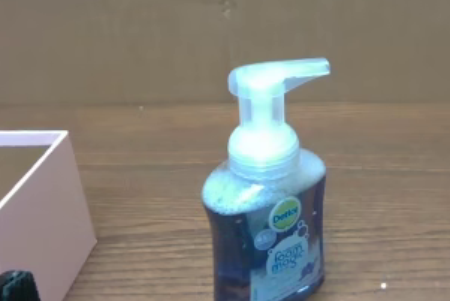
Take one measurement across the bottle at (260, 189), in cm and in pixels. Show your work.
Real span ~ 7.5 cm
Endpoints: (204, 189), (323, 191)
Span in the image = sqrt((323 - 204)**2 + (191 - 189)**2) = 119 px
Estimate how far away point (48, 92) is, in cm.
67.0
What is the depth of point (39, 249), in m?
0.32
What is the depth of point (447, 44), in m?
0.59
